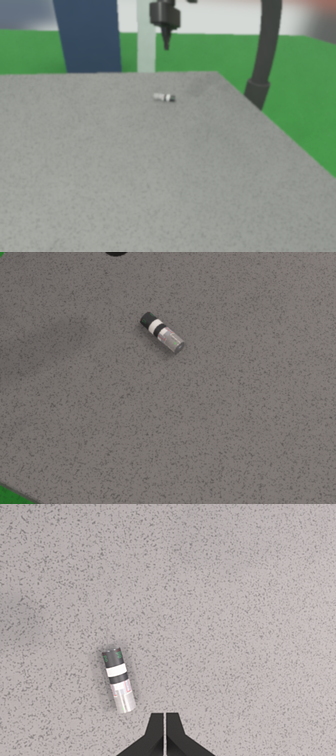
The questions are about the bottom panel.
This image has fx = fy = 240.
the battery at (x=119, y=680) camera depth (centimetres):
26
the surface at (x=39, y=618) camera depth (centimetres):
26
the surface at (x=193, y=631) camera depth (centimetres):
31
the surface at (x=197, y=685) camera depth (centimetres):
31
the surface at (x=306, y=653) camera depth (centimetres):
35
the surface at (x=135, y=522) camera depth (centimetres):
29
